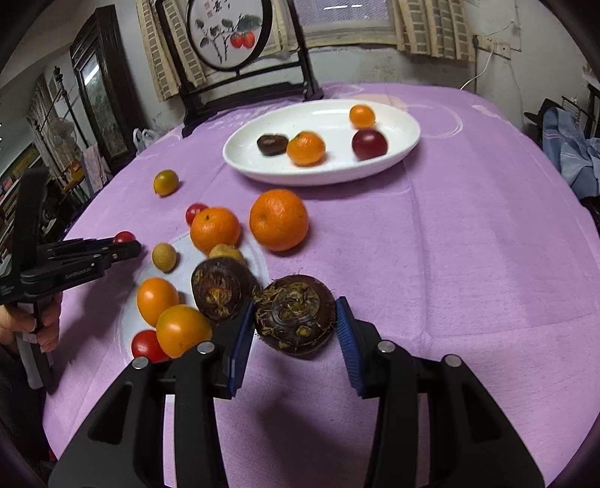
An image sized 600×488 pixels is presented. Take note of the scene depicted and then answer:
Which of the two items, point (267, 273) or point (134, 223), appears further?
point (134, 223)

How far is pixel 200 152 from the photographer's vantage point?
0.370 meters

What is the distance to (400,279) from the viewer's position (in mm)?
142

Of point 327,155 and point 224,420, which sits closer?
point 224,420

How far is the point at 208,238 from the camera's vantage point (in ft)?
0.572

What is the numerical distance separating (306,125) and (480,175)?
26.9 cm

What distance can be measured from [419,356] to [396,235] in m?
0.092

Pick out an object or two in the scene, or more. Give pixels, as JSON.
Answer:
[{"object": "dark brown water chestnut", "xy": [296, 315]}, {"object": "white oval plate", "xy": [262, 165]}]

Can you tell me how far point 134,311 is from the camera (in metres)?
0.168

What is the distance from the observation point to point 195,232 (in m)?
0.178

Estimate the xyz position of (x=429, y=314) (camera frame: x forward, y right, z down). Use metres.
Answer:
(0.120, 0.081, 0.042)

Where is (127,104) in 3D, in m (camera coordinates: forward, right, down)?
(1.013, -1.143, -0.948)

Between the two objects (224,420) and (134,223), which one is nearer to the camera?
(224,420)

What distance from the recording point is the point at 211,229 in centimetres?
17.4

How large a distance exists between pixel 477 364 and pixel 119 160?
6.763 feet

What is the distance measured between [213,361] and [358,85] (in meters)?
0.607

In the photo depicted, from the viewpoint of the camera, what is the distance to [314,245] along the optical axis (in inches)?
6.97

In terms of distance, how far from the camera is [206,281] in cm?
13.0
